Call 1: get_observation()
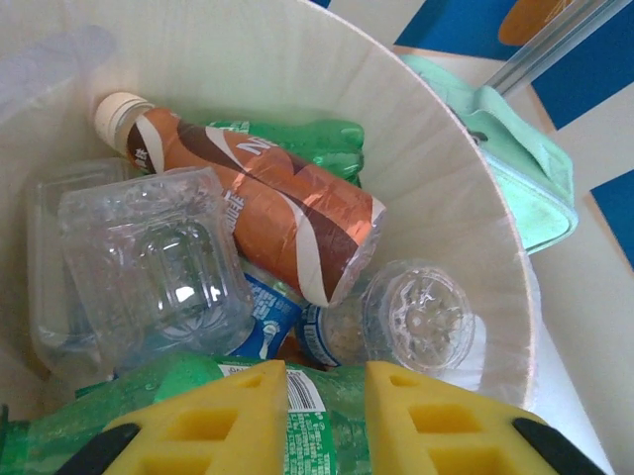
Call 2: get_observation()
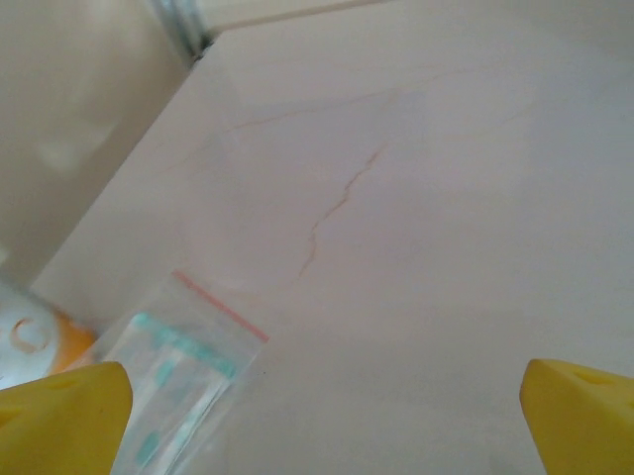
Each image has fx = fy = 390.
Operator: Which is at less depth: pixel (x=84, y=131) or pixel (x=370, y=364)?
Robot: pixel (x=370, y=364)
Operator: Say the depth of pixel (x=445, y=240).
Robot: roughly 186 millimeters
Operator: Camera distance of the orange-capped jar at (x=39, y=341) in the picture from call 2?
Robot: roughly 162 millimeters
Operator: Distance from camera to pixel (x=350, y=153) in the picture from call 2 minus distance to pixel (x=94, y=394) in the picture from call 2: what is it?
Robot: roughly 166 millimeters
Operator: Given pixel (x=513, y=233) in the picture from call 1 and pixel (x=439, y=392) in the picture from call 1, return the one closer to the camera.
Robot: pixel (x=439, y=392) in the picture from call 1
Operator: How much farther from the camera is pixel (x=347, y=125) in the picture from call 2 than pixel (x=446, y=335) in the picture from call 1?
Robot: 74 millimeters
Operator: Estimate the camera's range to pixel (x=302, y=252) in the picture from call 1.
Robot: roughly 163 millimeters
